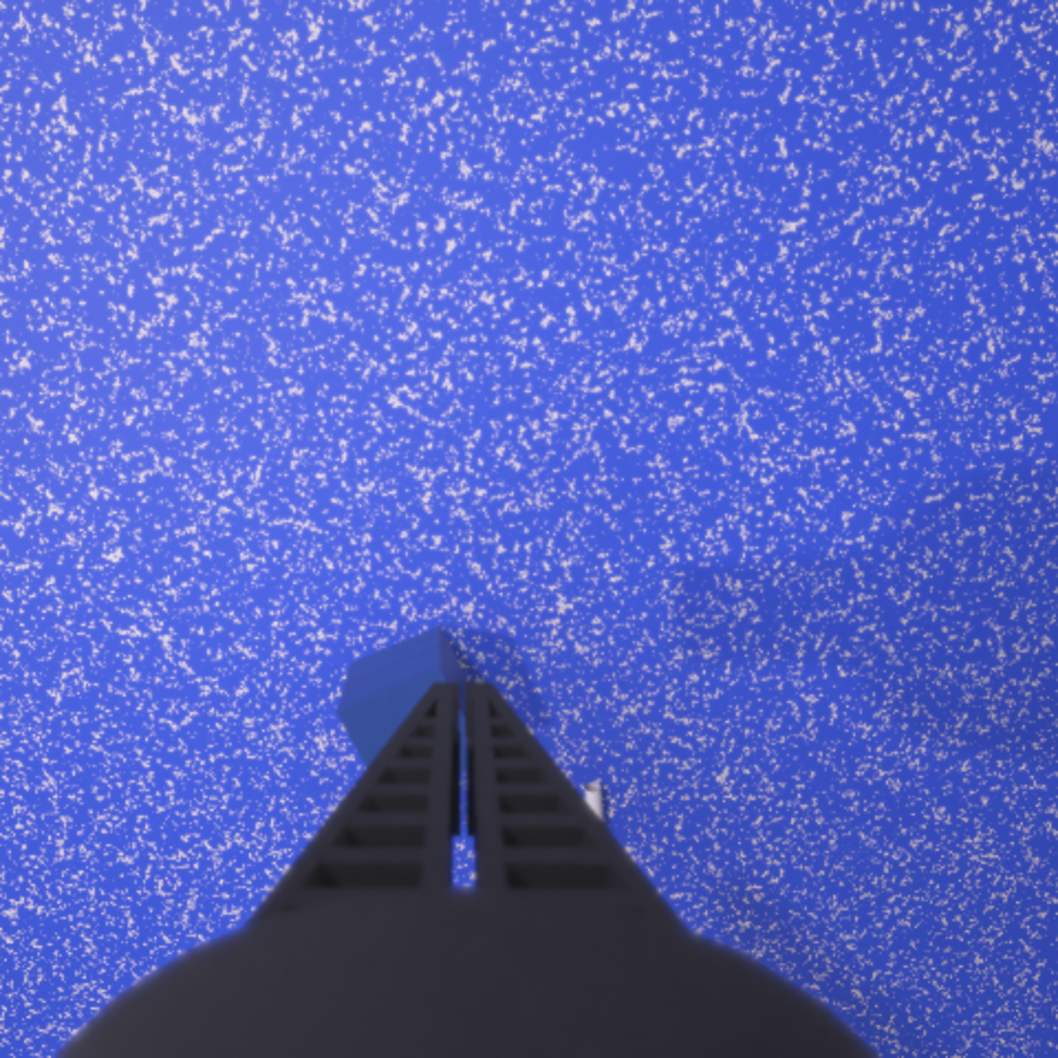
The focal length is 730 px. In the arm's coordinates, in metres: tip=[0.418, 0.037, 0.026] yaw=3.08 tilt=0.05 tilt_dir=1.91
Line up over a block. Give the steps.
Block: pixel (395, 688)
Spot straight below the gripper: (455, 569)
Offset right in the picture ≈ -0.015 m
Offset up in the picture ≈ -0.021 m
Picture right, in the arm's axes = (cos(yaw), sin(yaw)) = (cos(3.08), sin(3.08)) = (-0.998, 0.062)
Picture up, in the arm's axes = (-sin(yaw), cos(yaw)) = (-0.062, -0.998)
Move = offset right × picture right + offset up × picture up = -0.015 × (-0.998, 0.062) + (-0.021) × (-0.062, -0.998) = (0.016, 0.020) m
New position = tip + move = (0.418, 0.037) + (0.016, 0.020) = (0.434, 0.057) m
Length of the move = √(0.016² + 0.020²) = 0.026 m
Lined up before moving (within 0.02 m)? 0.026 ≥ 0.02, so no
